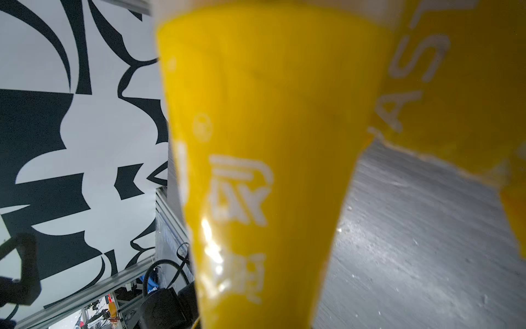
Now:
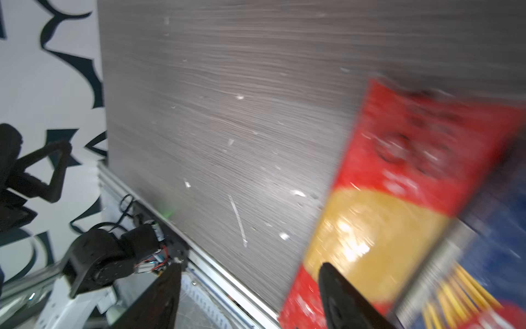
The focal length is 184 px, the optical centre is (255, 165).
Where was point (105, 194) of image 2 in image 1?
[161, 219]
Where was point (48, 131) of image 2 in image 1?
[119, 168]
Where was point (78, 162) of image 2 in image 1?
[140, 192]
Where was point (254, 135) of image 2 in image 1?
[348, 274]
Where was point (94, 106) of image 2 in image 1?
[157, 142]
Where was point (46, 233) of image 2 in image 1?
[112, 251]
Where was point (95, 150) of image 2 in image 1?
[155, 180]
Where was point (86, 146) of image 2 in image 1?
[148, 177]
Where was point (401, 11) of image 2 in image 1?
out of view
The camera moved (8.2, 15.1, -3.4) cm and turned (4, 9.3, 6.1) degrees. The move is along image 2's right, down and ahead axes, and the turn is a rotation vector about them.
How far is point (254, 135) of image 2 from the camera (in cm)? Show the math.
In image 1: (348, 274)
Lens distortion: small, but non-square pixels can throw off triangulation
Estimated depth ≈ 24.1 cm
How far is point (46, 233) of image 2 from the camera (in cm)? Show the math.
In image 1: (112, 251)
Lens distortion: small, but non-square pixels can throw off triangulation
Estimated depth ≈ 48.8 cm
